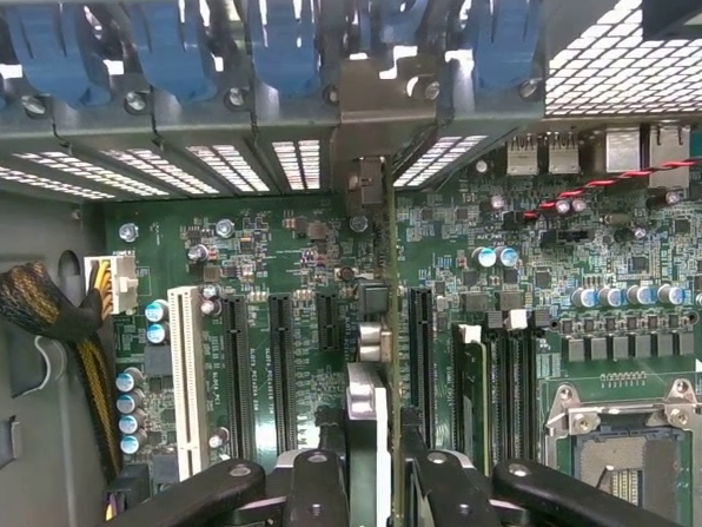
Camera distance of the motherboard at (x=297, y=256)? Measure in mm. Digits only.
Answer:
205
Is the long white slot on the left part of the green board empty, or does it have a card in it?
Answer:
The long white slot is empty.
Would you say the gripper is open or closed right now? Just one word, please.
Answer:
Closed
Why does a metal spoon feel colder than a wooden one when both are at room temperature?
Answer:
Metal conducts heat away from your hand faster than wood does.
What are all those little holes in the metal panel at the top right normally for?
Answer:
Letting air through for cooling
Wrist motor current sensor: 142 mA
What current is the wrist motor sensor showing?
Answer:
The wrist motor current sensor is showing 142 mA.
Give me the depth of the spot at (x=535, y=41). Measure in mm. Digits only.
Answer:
86
